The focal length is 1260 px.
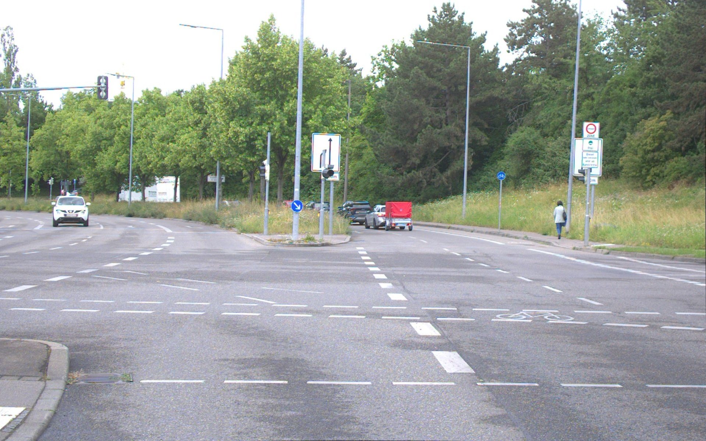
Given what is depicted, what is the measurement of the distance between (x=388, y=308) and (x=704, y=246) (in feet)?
83.3

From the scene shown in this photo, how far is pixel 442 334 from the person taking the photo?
1407 centimetres

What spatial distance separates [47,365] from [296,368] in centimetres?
220

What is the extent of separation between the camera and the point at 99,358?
1152 cm

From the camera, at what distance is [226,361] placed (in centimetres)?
1160

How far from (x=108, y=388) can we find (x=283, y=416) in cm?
188

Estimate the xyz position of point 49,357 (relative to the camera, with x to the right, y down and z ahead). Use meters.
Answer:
(-2.60, 1.21, 10.87)

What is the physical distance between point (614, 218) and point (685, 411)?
49.9 metres

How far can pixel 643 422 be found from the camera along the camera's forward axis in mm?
8695

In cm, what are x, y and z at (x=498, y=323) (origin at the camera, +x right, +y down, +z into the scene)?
(183, 133, 1558)

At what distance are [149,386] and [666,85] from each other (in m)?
68.9

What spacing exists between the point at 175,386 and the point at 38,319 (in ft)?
18.6

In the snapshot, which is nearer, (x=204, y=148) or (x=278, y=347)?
(x=278, y=347)

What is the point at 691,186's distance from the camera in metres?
69.0

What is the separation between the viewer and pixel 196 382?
34.0 ft

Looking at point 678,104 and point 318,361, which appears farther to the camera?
point 678,104

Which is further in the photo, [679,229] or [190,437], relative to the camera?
[679,229]

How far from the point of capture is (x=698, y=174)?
69.2 meters

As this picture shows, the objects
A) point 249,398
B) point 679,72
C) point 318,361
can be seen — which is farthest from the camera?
point 679,72

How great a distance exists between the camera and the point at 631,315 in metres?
17.2

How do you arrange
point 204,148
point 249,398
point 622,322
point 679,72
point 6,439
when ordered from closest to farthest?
1. point 6,439
2. point 249,398
3. point 622,322
4. point 679,72
5. point 204,148

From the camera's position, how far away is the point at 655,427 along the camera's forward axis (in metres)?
8.49

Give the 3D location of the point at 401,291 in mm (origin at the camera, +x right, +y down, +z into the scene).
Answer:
(854, 1275, 21254)
